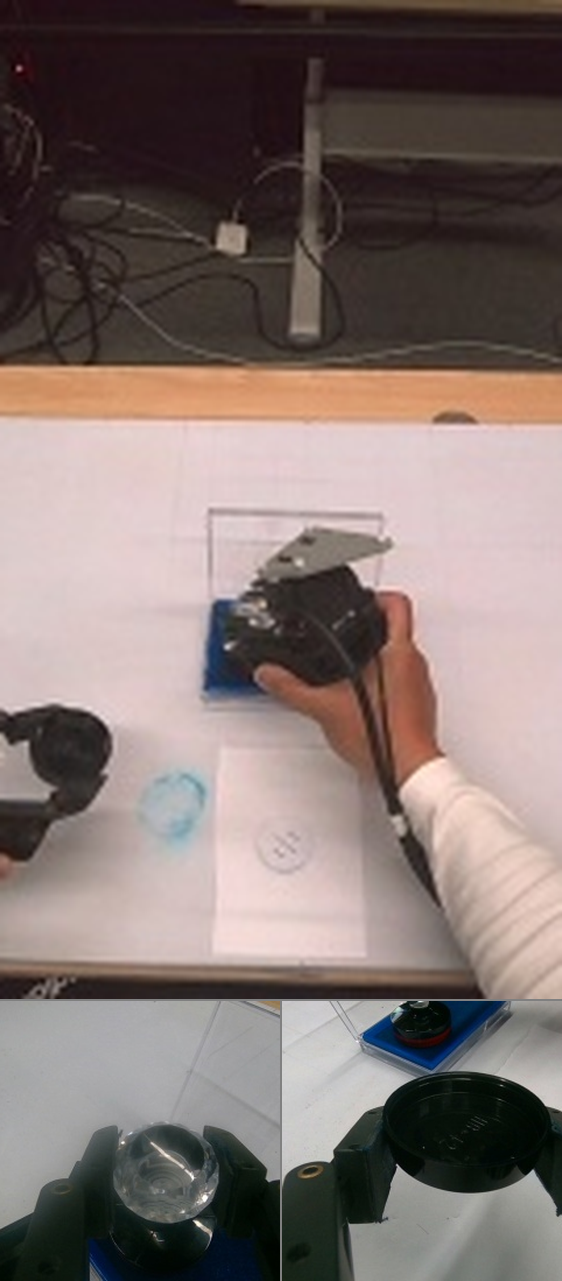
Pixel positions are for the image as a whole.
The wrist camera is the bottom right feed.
The estimated width of the black round lid at (465, 1126) is 0.058 m.
